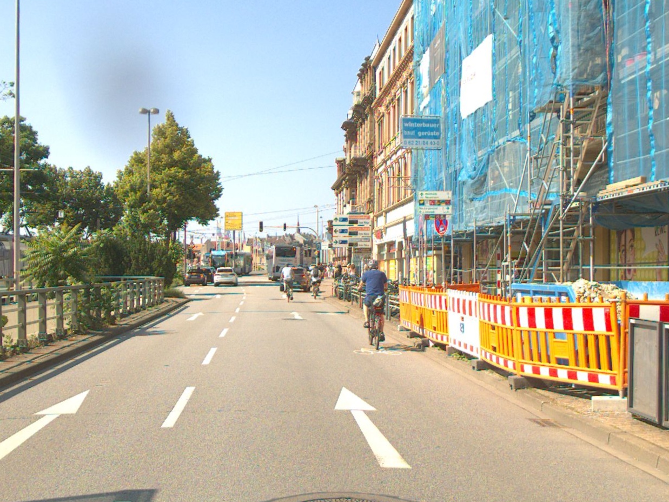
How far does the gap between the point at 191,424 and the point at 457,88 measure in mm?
21516

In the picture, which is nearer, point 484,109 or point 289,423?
point 289,423

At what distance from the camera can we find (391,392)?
1157 cm

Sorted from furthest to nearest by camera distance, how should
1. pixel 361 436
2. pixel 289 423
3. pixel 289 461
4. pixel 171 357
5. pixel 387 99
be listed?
1. pixel 387 99
2. pixel 171 357
3. pixel 289 423
4. pixel 361 436
5. pixel 289 461

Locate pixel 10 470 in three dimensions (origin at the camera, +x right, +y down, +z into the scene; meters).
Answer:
(-2.59, 1.67, 6.81)

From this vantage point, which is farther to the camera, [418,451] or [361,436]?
[361,436]

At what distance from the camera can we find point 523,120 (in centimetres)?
2148

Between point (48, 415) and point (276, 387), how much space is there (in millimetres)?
3231

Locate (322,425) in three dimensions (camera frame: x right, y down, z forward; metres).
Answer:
(-0.13, 1.71, 8.95)

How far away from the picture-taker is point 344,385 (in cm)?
1213

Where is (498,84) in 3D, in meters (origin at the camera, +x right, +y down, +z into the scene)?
(4.38, -4.27, 23.82)

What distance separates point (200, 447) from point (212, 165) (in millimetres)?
64629

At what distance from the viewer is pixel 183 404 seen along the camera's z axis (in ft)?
33.2

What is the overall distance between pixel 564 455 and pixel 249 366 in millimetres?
7372

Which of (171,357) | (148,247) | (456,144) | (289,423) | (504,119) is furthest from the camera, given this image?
(148,247)

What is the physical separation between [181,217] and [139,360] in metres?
57.9

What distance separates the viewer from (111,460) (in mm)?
7071

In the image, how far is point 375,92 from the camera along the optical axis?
65.4 m

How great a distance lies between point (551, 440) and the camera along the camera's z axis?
27.7 ft

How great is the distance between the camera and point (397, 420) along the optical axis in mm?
9414

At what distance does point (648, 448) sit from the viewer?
7.71 meters

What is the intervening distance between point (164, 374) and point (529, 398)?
18.3ft

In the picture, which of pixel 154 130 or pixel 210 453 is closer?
pixel 210 453
